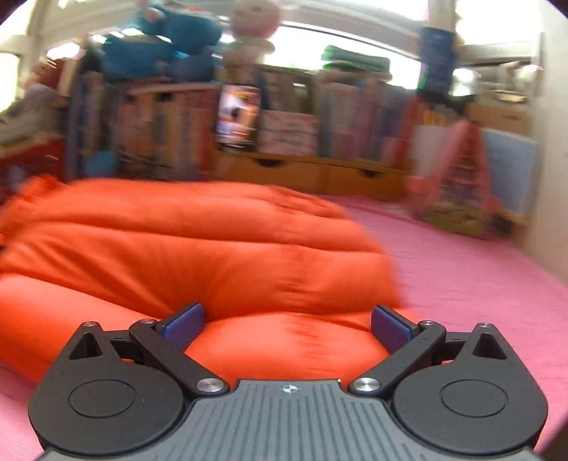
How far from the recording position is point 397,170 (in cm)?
60.3

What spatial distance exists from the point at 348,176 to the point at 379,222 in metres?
0.169

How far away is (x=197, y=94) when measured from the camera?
19.20 inches

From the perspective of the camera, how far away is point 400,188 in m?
0.612

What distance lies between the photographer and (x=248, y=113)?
1.745ft

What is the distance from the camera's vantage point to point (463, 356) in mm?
60

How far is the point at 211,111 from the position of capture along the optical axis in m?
0.504

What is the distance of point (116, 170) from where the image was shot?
47.1 cm

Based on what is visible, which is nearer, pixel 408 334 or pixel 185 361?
pixel 185 361

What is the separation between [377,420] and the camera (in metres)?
0.044

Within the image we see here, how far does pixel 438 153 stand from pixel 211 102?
0.512m

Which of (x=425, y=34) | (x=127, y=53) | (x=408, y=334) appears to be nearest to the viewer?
(x=408, y=334)

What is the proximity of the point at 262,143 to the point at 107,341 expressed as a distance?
1.722 feet

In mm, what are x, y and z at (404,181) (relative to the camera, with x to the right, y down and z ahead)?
(284, -156, 609)

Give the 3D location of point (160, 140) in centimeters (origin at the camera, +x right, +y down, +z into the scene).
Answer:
(-29.3, -23.6, 52.2)

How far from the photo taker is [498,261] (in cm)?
36.6

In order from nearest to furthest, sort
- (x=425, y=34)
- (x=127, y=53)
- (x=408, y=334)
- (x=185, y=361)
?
(x=185, y=361), (x=408, y=334), (x=127, y=53), (x=425, y=34)

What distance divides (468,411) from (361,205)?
0.528 m

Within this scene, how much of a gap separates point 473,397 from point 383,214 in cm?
50.0

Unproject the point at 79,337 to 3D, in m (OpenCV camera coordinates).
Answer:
(-0.071, 0.031, 0.065)

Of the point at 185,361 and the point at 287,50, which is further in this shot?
the point at 287,50

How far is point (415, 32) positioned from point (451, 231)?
26.78 inches

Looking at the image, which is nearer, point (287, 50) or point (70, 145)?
point (70, 145)
